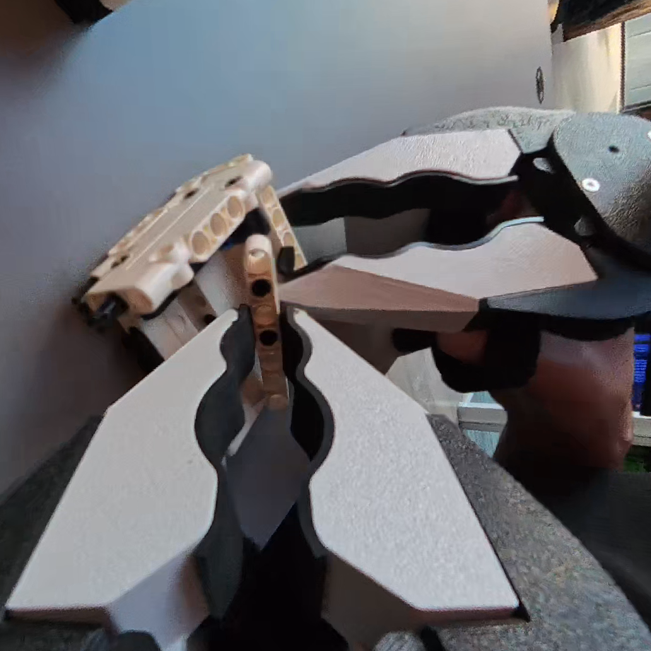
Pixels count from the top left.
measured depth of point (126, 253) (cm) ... 12.1
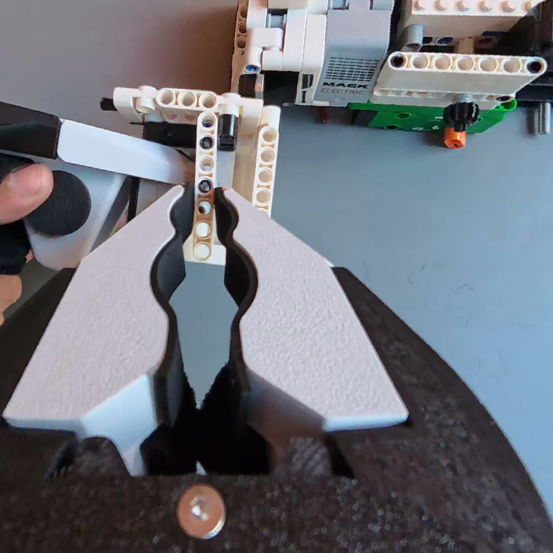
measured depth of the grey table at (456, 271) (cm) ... 22.4
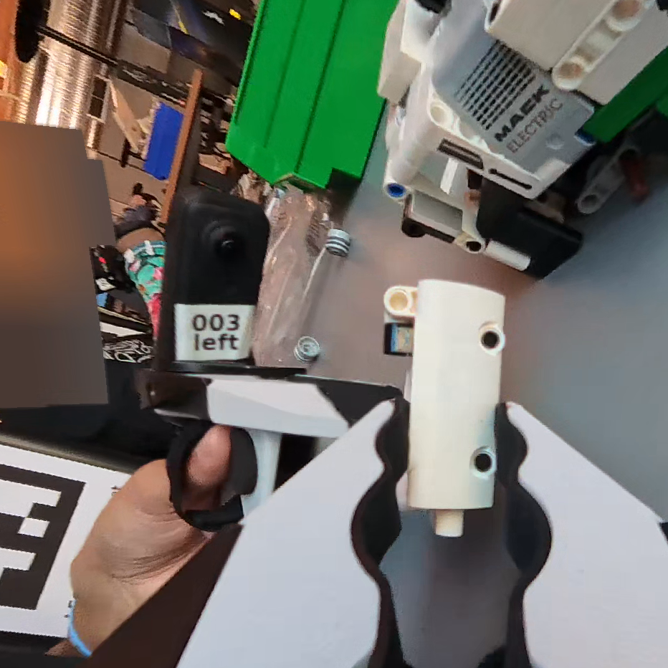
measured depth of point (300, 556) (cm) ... 8.5
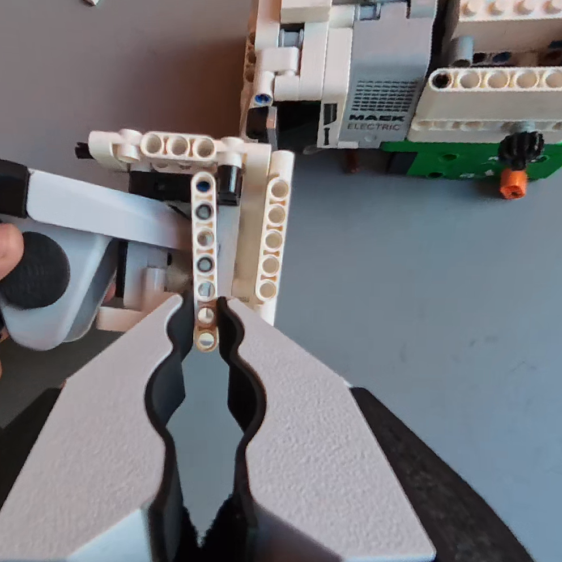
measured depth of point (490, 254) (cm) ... 21.7
